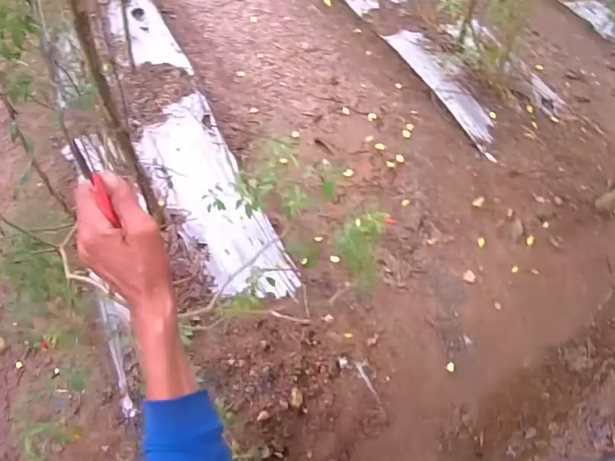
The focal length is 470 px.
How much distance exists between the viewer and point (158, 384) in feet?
1.327

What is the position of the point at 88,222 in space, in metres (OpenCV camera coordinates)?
(-0.192, -0.006, 0.382)

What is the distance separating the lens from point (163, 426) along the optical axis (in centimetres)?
39.9

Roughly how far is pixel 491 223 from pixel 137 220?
1428 mm

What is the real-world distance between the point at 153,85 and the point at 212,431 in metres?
1.756

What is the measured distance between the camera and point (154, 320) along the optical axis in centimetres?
40.3

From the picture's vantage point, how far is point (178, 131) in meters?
1.742

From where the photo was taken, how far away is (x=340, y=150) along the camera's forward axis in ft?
6.069

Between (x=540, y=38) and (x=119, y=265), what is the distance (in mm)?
2611

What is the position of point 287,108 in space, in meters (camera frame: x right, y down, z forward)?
(-0.085, -0.524, 1.982)

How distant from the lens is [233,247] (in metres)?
1.482

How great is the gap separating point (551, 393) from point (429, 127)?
113.0 centimetres

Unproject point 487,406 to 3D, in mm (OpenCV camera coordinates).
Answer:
(566, 561, 1339)

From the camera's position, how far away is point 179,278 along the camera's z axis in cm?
140.0

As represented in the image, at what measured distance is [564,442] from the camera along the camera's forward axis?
125.0 centimetres

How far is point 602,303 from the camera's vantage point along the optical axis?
1.508 meters
